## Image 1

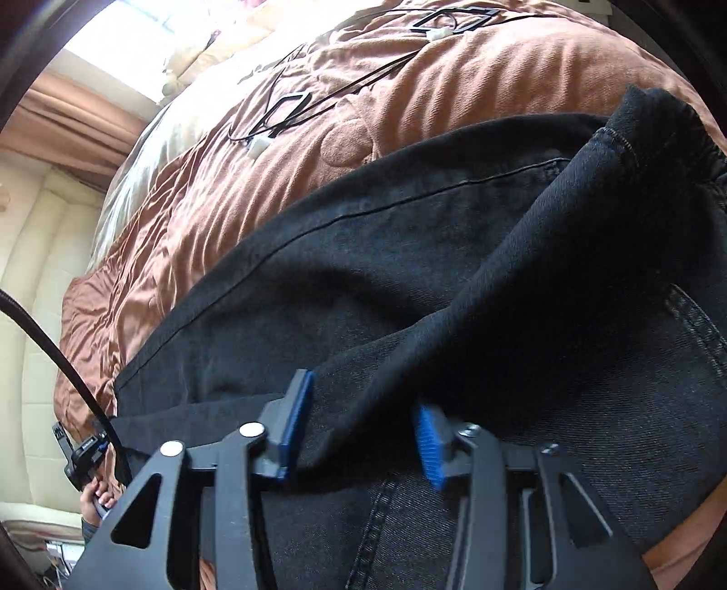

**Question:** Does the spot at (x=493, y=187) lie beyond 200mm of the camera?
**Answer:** No

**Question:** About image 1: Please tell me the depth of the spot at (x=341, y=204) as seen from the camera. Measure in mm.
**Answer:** It's 155mm away.

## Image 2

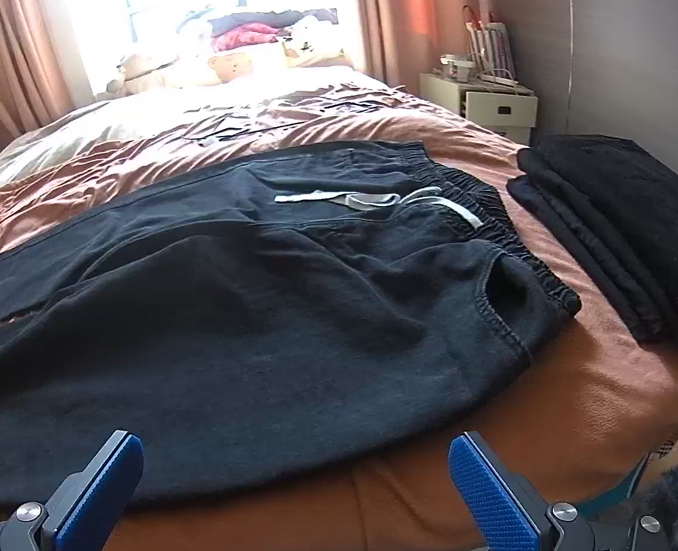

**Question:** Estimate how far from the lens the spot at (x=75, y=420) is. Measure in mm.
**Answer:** It's about 163mm away.

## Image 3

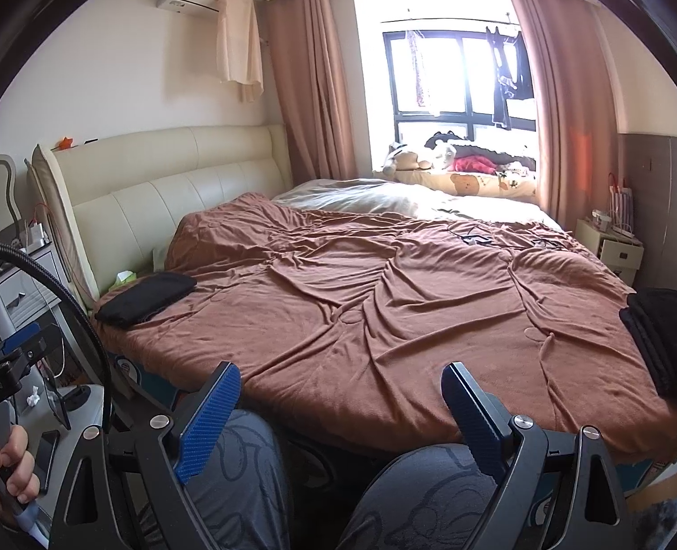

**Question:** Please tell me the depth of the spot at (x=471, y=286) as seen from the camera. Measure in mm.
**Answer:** Approximately 615mm.

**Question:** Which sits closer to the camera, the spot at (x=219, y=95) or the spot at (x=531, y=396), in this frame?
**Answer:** Closer: the spot at (x=531, y=396)

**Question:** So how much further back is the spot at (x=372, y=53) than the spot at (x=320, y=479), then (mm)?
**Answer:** 1353mm behind.

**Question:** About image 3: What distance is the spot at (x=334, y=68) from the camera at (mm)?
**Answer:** About 1642mm from the camera.

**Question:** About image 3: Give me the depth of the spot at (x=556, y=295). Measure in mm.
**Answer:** 514mm from the camera.

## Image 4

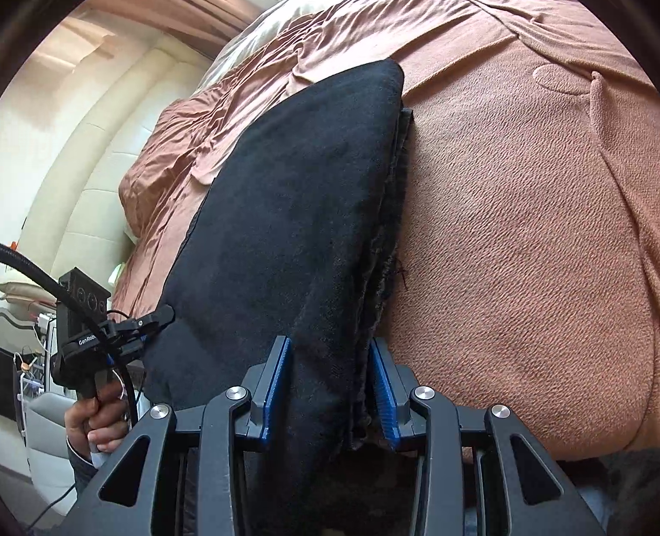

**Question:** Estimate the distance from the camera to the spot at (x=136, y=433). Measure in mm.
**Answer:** Depth: 52mm.

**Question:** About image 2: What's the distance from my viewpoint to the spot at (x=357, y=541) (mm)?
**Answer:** Estimated at 148mm.

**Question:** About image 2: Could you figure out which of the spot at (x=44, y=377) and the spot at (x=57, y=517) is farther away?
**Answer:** The spot at (x=44, y=377), it's more distant.

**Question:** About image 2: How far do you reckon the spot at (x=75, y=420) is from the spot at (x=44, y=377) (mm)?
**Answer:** I'd say 49mm.

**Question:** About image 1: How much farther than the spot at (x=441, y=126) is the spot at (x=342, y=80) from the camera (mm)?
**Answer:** Close to 78mm.

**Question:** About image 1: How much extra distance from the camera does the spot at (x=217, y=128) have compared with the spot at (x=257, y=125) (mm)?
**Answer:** About 73mm.

